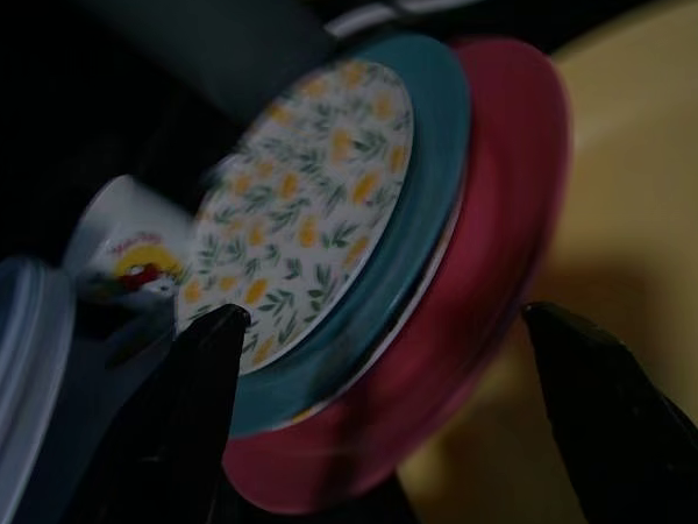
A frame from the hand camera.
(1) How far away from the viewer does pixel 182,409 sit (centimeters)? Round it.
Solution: 7 cm
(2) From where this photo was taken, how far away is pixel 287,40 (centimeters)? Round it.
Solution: 33 cm
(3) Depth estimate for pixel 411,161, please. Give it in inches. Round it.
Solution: 7 in
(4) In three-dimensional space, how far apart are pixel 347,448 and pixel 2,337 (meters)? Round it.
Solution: 0.16 m
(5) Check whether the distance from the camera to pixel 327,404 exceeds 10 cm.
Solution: Yes
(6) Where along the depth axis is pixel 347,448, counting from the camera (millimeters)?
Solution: 148 mm
